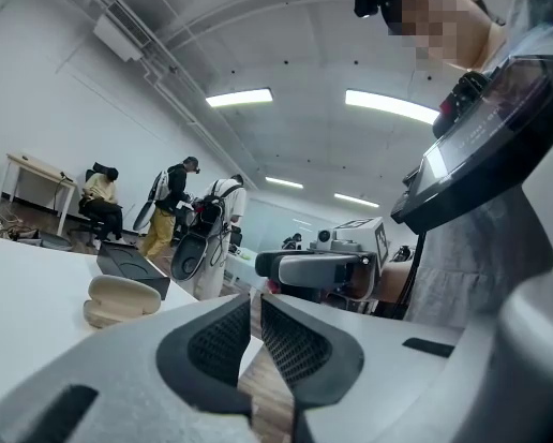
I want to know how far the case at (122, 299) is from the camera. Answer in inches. 9.6 in.
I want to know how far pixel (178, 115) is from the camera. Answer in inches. 112.6 in.
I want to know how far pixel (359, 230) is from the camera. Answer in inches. 8.3 in.
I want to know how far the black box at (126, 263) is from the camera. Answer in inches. 13.5 in.
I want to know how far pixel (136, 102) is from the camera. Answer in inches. 76.6 in.
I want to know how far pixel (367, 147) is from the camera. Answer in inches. 127.7 in.
